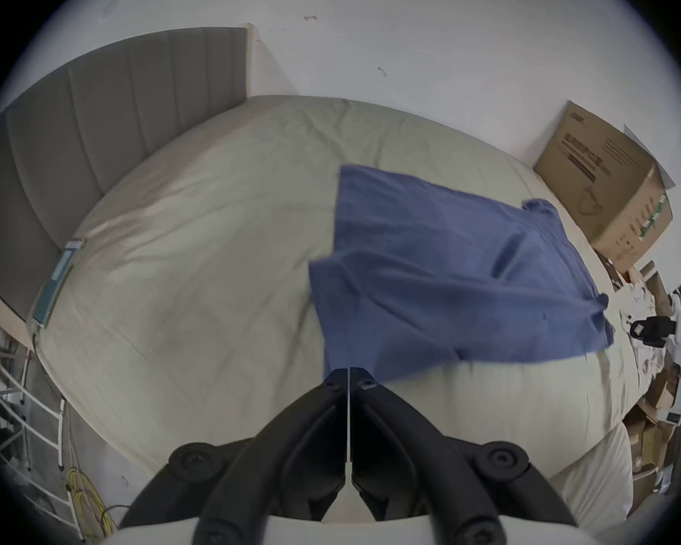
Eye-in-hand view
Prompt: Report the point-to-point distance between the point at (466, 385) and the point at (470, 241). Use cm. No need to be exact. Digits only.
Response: 21

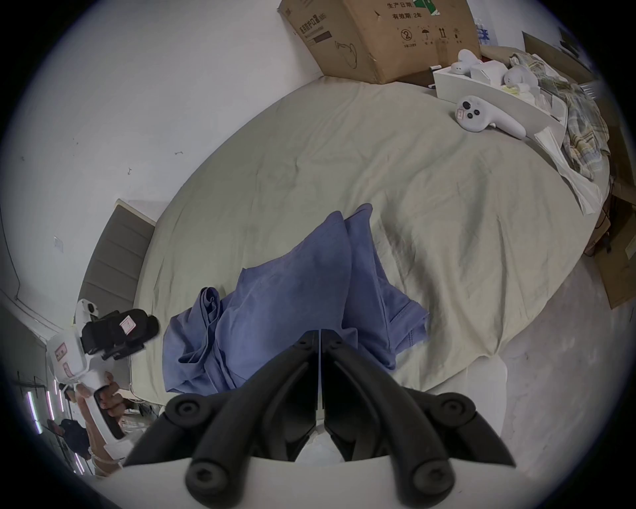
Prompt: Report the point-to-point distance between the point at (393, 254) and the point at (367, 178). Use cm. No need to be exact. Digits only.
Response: 12

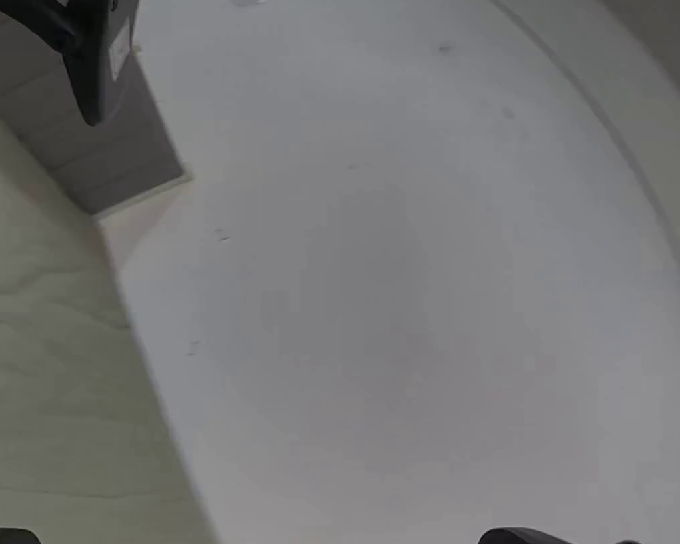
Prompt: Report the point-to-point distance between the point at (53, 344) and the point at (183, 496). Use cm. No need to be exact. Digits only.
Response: 60

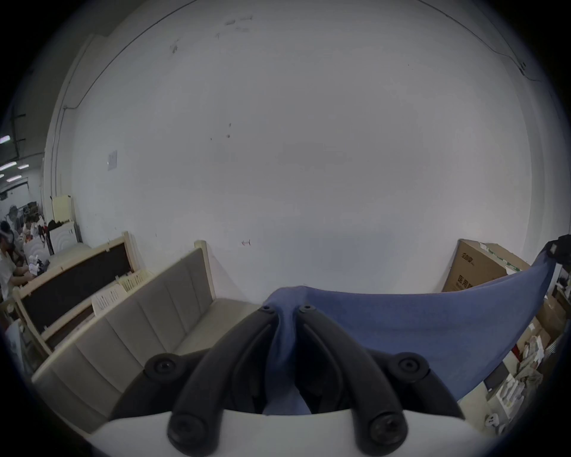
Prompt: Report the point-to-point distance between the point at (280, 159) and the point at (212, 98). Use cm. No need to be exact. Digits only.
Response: 54

